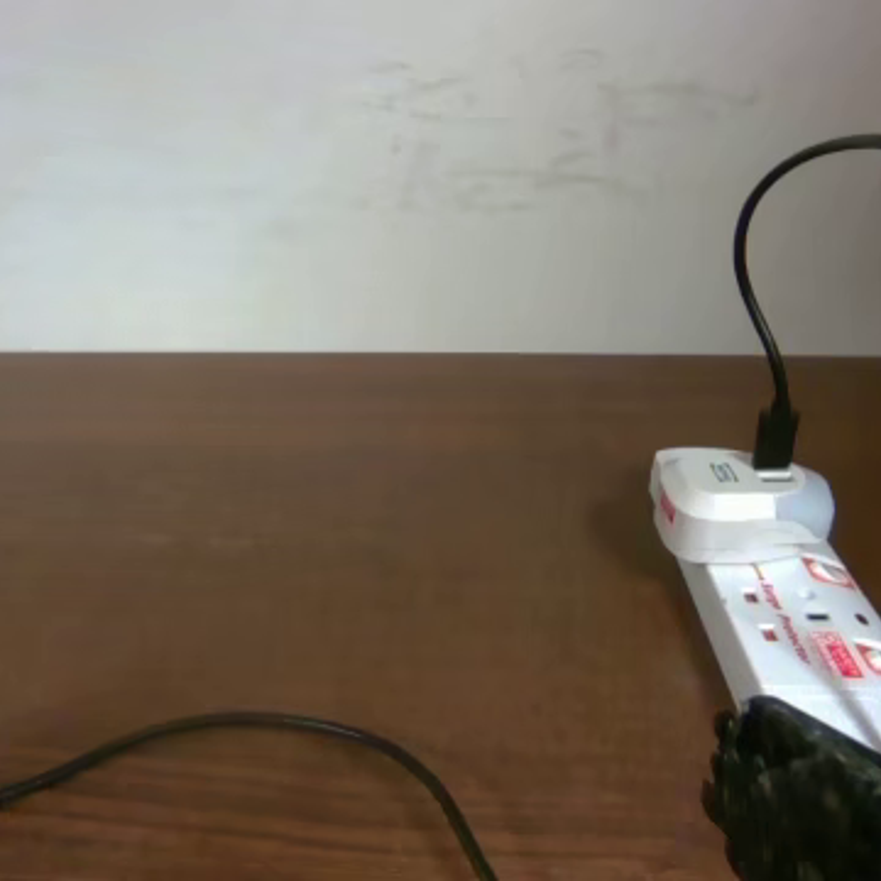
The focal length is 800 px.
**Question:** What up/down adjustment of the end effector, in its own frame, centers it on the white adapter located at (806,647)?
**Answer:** Down by 0.129 meters.

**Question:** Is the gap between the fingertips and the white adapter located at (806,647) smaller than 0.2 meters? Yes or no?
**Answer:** No.

